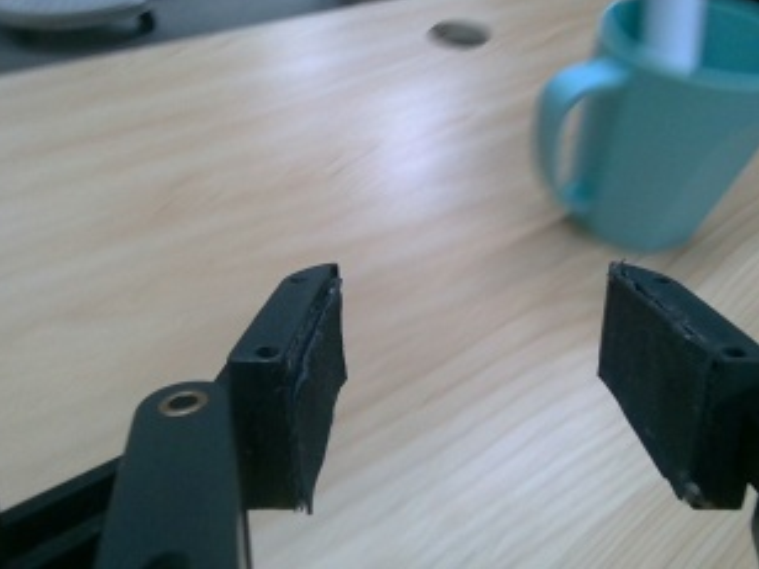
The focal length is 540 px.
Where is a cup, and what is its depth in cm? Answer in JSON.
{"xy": [671, 126], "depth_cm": 21.3}
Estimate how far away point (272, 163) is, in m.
0.308
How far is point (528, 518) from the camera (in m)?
0.184
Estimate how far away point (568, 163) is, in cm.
29.9
